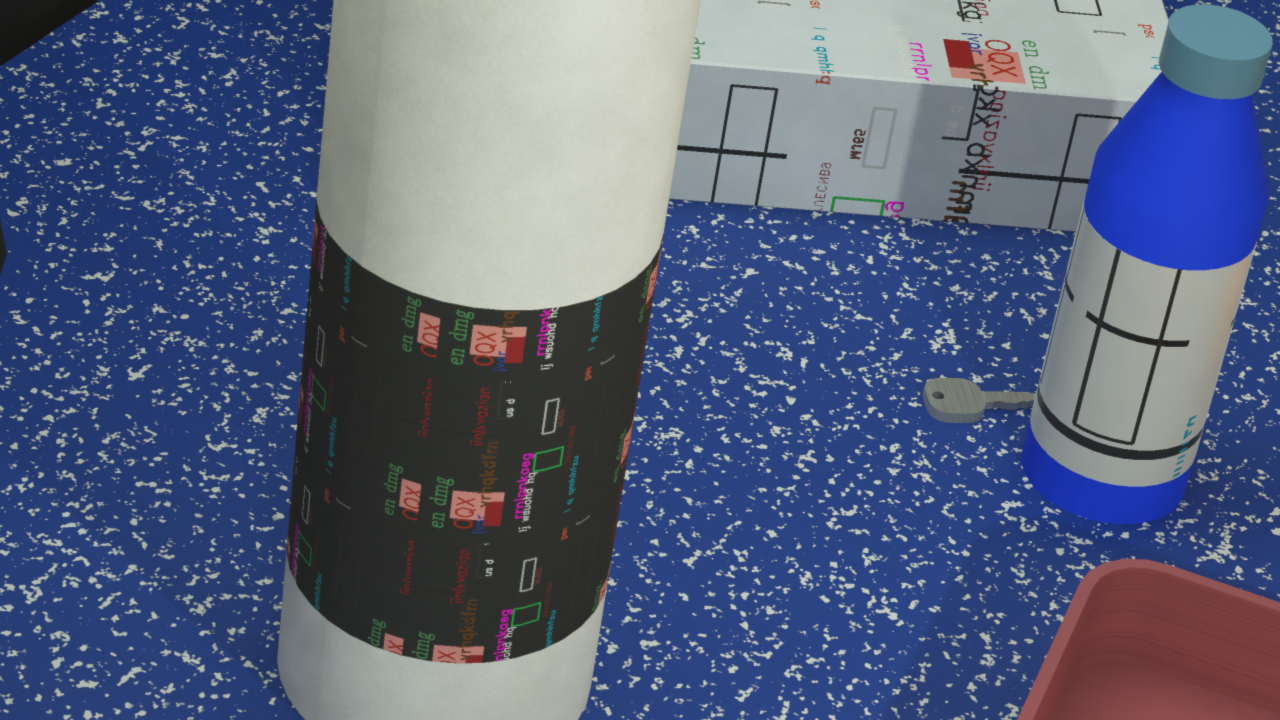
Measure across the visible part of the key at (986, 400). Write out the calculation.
True size ~ 3.6 cm
Edges: (924, 400), (1033, 400)
Apparent size = 1033 - 924 = 109 px
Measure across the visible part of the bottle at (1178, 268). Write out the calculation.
True size ~ 5.1 cm
Edges: (1074, 239), (1243, 287)
Apparent size = sqrt((1243 - 1074)**2 + (287 - 239)**2) = 176 px
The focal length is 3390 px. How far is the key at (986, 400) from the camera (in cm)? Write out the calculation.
Depth = focal length * true size / apparent size = 3390 * 3.6 / 109 = 112.0 cm
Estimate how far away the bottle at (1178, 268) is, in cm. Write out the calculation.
Depth = focal length * true size / apparent size = 3390 * 5.1 / 176 = 98.2 cm
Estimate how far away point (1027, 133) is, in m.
1.139
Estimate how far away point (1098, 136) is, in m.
1.141
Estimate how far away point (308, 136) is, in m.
1.152
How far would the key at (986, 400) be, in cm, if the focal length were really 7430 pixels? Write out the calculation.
Depth = focal length * true size / apparent size = 7430 * 3.6 / 109 = 245.4 cm
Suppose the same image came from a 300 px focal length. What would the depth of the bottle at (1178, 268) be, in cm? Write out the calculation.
Depth = focal length * true size / apparent size = 300 * 5.1 / 176 = 8.7 cm
